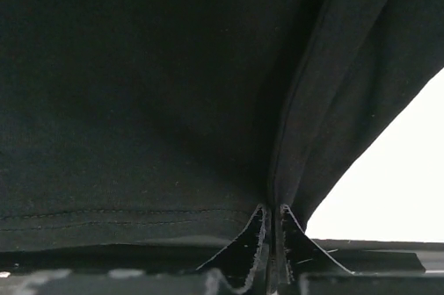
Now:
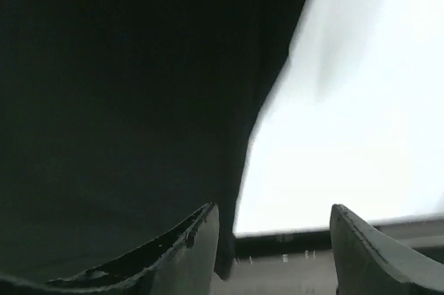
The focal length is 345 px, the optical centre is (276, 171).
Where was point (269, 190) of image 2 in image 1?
[373, 181]
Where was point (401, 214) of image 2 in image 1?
out of view
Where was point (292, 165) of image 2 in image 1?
[416, 151]
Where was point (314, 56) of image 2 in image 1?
out of view
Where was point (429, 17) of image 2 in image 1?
out of view
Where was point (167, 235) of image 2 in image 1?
on the gripper
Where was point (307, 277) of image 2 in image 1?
out of view
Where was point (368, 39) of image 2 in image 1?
out of view
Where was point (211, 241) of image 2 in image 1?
on the gripper
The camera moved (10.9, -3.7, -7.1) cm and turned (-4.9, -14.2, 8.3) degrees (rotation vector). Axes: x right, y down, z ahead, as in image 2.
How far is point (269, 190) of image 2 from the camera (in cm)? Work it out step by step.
Same point in image 1: (373, 181)
Lens distortion: small
With the camera's turn undone = (373, 181) rotated by (4.9, 14.2, -8.3) degrees = (473, 128)
Shift in x = 473 - 269 = 204 px
Pixels from centre = 473 - 276 = 197 px
Depth = (focal length * move right - pixels from centre * move ahead) / shift = (345 * 10.9 - 197 * (-7.1)) / 204 = (3760.5 - (-1398.7)) / 204 = 5159.2 / 204 = 25.3 cm
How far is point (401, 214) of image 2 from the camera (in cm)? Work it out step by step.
Same point in image 1: out of view, so can't triangulate
Depth: about 30.4 cm
